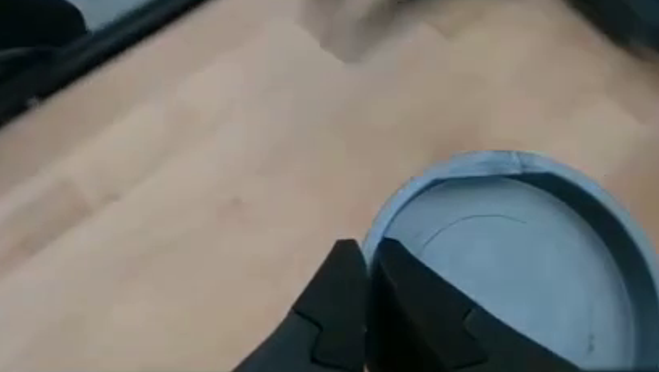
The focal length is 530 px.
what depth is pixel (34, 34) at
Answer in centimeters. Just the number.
35.6
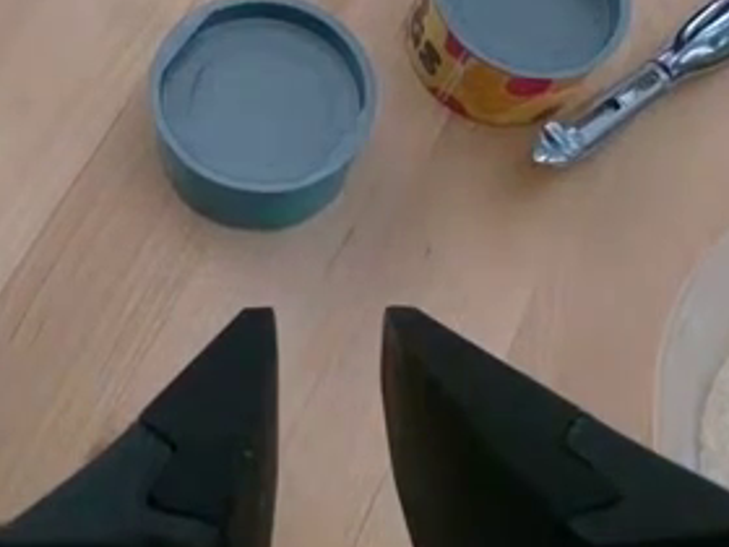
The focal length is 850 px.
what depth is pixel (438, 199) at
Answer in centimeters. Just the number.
27.4
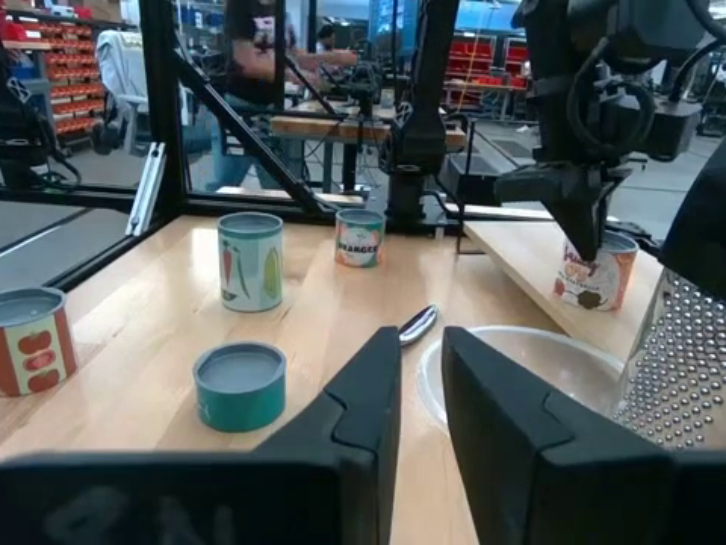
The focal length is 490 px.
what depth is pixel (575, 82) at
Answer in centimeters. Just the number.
34.1
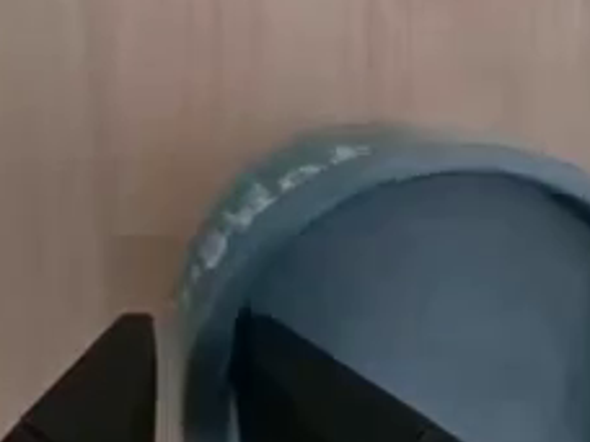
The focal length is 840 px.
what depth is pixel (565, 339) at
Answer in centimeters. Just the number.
12.7
